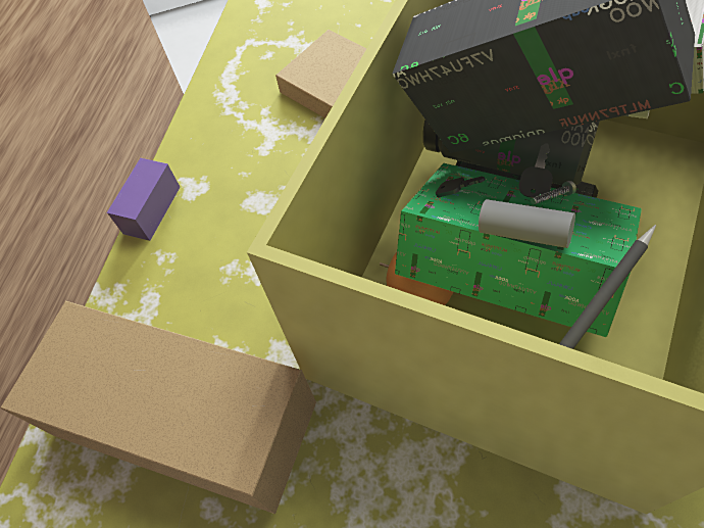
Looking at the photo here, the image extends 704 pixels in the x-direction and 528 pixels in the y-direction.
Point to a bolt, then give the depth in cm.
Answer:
[552, 194], 48.7 cm

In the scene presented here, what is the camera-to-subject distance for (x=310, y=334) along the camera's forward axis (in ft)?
1.473

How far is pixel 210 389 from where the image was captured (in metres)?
0.474

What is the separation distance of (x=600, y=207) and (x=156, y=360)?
37.4 cm

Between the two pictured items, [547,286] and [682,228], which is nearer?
[547,286]

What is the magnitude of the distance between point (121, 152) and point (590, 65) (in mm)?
832

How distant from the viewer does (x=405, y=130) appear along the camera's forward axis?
58.5cm

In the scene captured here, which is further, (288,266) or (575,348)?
(575,348)

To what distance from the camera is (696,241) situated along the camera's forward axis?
573 mm

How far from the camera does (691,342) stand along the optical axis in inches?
18.91

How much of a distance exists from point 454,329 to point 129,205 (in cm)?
41.5

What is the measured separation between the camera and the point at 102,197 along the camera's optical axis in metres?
0.991

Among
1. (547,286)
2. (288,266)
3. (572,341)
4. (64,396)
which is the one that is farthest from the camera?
(64,396)

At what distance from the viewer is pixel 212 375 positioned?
1.573ft

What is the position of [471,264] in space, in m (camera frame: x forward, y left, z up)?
(0.466, -0.091, 0.000)

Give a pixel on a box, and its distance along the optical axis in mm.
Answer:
[167, 403], 471 mm

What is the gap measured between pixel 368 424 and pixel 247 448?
0.124m

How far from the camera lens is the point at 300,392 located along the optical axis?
0.488 meters

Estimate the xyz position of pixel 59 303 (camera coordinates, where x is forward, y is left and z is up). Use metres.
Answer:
(0.921, 0.437, -0.060)
